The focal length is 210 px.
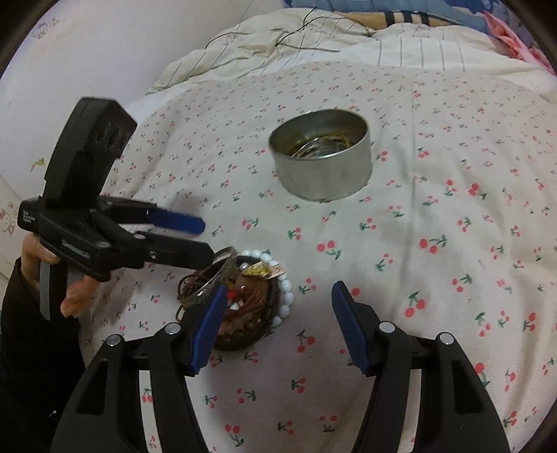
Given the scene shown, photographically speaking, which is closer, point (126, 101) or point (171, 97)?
point (171, 97)

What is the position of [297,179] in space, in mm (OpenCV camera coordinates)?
(16, -48, 183)

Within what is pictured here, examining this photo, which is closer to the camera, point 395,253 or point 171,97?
point 395,253

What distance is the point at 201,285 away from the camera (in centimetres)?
15.4

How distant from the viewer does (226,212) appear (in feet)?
0.71

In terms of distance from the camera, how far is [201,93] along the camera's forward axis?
49.6 centimetres

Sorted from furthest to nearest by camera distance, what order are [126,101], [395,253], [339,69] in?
[126,101], [339,69], [395,253]

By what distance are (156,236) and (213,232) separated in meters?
0.10

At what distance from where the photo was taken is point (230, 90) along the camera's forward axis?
19.98 inches

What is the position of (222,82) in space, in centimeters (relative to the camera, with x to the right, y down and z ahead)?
(-18.2, -48.2, 54.3)

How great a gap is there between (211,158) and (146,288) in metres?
0.21

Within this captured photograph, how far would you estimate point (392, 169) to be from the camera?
180mm

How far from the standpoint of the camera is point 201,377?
0.419 ft

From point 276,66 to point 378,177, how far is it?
0.58m

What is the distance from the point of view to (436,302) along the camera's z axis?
0.320ft

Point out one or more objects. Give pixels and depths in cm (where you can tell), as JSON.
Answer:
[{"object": "round metal tin", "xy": [324, 174], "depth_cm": 16.9}, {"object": "dark sleeve", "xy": [26, 343]}, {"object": "thin cable", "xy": [290, 33]}]

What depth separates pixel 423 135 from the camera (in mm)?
180

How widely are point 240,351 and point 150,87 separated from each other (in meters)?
0.90
